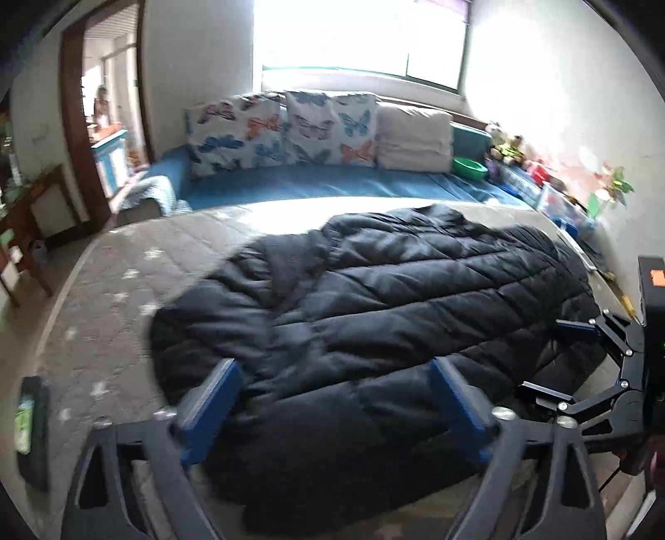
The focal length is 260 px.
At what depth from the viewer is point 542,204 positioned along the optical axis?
1.21 meters

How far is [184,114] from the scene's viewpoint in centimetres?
111.7

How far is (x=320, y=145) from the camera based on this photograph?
1.38 meters

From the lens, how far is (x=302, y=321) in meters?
0.17

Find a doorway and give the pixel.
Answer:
[108, 121]

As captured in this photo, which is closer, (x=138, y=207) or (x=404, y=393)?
(x=404, y=393)

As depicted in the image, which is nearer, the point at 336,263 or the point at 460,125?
the point at 336,263

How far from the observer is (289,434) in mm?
120

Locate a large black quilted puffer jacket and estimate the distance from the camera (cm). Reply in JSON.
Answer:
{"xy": [374, 316], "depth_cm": 16.7}

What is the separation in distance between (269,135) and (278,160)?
17.4cm

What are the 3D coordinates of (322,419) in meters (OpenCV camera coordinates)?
(-0.006, 0.071, 0.126)

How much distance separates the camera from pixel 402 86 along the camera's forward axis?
1.74 m

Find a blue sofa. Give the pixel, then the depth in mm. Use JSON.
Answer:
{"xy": [333, 183], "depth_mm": 1283}

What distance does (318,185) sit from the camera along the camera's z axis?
1254mm

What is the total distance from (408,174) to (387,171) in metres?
0.14

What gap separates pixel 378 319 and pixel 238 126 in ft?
5.01

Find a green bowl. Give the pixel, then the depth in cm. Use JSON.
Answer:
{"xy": [470, 166], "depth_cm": 159.1}

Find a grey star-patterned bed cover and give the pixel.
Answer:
[104,299]

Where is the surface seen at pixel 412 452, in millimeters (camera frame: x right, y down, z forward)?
(45, 94, 120)

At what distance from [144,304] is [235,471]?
0.26 meters

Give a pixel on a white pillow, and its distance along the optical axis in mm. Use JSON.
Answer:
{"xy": [416, 137], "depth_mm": 1438}

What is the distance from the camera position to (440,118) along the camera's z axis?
54.64 inches

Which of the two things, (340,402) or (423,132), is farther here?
(423,132)
